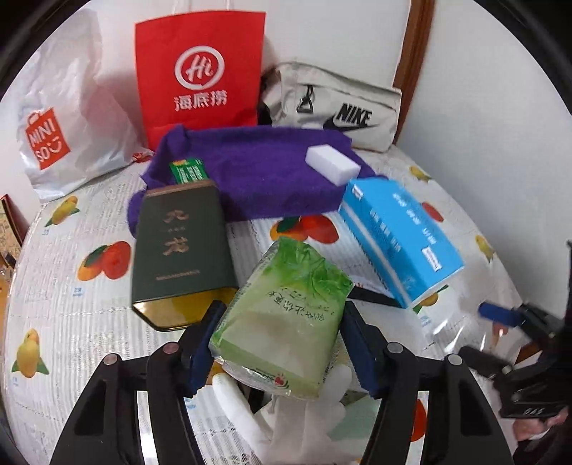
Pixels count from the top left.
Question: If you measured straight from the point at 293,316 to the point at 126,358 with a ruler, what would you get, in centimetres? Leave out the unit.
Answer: 16.4

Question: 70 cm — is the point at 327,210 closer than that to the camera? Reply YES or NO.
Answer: YES.

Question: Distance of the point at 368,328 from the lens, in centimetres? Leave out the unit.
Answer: 8.9

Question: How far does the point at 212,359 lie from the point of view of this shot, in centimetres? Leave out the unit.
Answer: 8.5

